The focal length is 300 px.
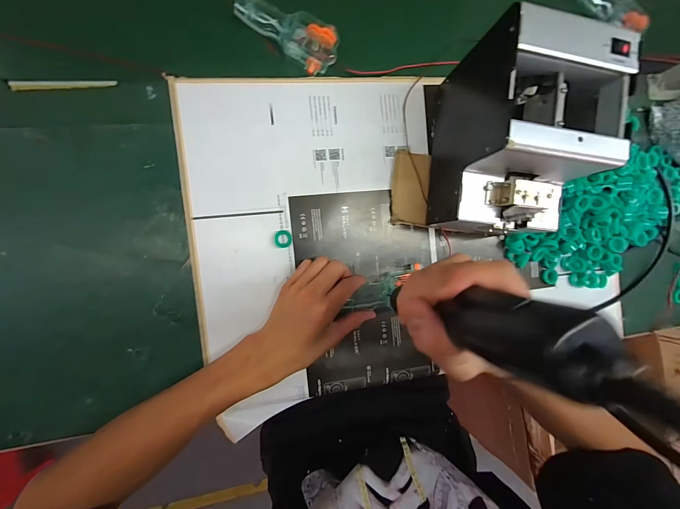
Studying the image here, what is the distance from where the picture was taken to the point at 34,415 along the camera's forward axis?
0.327 meters

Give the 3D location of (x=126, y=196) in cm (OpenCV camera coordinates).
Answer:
(-24.3, -6.6, 33.5)

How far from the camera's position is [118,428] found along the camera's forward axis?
0.300 metres

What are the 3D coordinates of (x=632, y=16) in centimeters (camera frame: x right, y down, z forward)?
(44.2, -36.1, 44.6)

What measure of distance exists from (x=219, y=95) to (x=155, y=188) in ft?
0.429

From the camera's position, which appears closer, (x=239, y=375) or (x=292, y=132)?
(x=239, y=375)

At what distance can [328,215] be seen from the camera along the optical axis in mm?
373

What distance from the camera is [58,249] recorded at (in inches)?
12.85

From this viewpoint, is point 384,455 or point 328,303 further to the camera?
point 384,455

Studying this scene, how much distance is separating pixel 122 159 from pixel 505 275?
0.396 metres

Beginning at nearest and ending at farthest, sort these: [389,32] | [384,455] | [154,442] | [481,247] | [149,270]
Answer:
[154,442], [149,270], [481,247], [384,455], [389,32]

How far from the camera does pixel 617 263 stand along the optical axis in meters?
0.424

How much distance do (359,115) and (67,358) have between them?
0.447 metres

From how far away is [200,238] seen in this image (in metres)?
0.345

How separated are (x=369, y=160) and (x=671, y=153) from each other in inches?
18.71

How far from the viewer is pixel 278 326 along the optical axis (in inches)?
12.79

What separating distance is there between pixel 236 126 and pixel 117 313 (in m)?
0.256

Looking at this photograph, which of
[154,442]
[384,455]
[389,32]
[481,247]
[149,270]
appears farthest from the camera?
[389,32]

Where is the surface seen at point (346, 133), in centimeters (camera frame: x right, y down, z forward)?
(0.9, -15.4, 37.4)

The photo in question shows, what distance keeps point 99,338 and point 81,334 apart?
2.0cm

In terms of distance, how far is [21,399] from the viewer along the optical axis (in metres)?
0.331

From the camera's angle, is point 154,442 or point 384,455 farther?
point 384,455

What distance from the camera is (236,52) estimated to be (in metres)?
0.739
